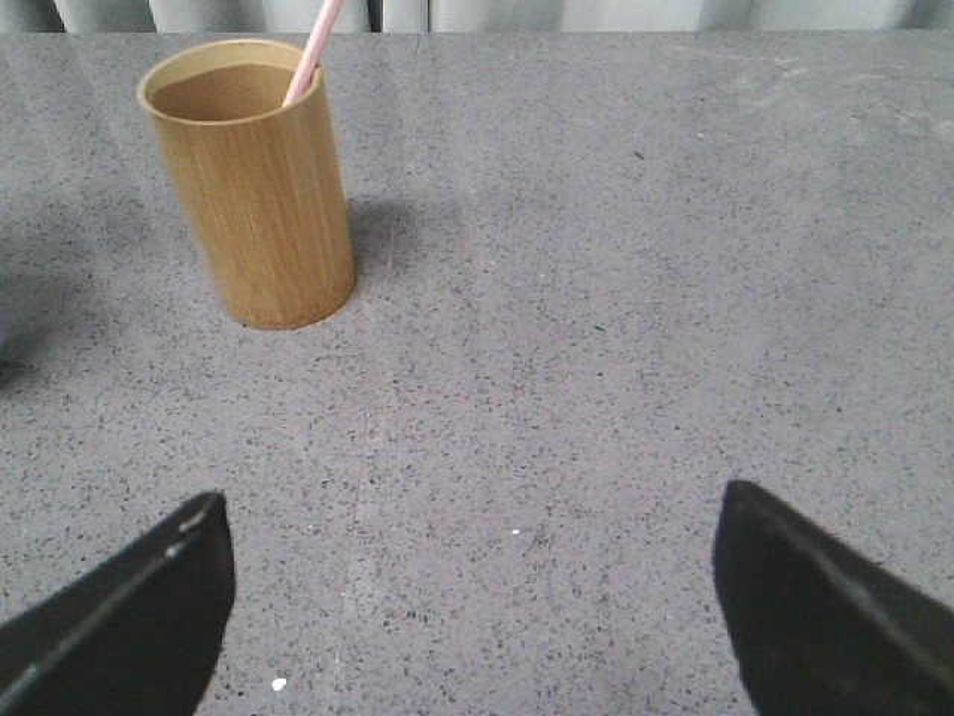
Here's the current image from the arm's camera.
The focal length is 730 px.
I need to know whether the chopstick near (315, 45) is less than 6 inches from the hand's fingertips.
No.
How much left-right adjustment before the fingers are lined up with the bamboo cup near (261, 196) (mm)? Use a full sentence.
With respect to the gripper tips, the lateral displacement of the bamboo cup near (261, 196) is 102 millimeters to the left.
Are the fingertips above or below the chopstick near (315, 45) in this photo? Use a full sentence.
In the photo, the fingertips are below the chopstick near (315, 45).
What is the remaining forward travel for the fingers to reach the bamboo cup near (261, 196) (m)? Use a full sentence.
Along the gripper's pointing direction, the bamboo cup near (261, 196) lies ahead of the fingertips by 0.244 meters.
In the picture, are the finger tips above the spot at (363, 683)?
Yes.
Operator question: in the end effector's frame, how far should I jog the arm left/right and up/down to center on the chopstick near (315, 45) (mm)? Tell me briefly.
Move 76 millimeters to the left and 79 millimeters up.
